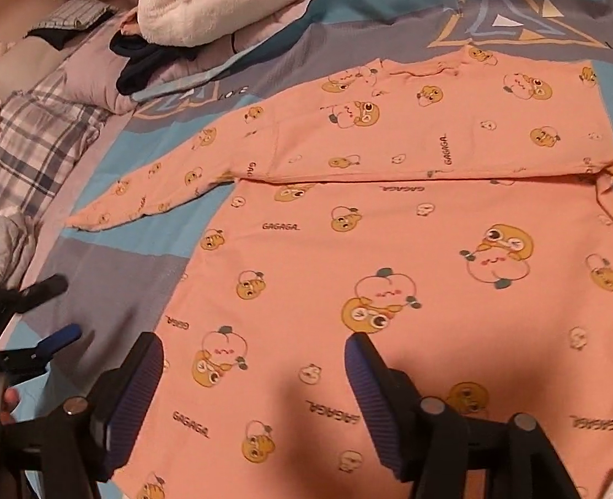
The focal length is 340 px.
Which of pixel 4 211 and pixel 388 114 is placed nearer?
pixel 388 114

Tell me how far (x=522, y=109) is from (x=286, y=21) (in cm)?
41.7

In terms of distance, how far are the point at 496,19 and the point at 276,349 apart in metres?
0.48

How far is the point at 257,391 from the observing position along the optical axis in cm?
19.4

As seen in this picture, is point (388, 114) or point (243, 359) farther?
point (388, 114)

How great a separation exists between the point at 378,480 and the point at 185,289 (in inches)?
8.28

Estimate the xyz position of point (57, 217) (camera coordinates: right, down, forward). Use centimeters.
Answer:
(-53.2, -7.1, 58.3)

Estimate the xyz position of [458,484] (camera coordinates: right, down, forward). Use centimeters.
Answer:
(3.3, 4.6, 5.1)

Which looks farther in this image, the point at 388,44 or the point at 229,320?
the point at 388,44

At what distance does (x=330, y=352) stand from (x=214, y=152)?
288 mm

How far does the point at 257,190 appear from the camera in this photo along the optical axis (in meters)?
0.31

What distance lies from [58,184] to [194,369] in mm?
763

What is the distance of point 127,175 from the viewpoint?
475 millimetres

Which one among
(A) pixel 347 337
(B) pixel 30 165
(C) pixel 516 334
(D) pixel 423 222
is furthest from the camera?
(B) pixel 30 165

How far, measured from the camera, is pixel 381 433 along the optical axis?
81mm

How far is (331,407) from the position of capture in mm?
173

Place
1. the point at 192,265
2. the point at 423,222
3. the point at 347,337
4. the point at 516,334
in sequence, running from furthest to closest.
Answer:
the point at 192,265 → the point at 423,222 → the point at 347,337 → the point at 516,334

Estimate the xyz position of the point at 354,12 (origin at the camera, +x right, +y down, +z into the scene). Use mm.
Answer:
(86, -352, 416)

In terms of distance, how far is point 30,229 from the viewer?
1.855ft

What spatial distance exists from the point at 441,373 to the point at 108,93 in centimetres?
95.3

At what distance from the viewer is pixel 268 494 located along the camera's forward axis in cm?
15.1

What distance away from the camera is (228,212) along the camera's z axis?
12.02 inches

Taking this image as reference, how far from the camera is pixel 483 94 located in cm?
25.4
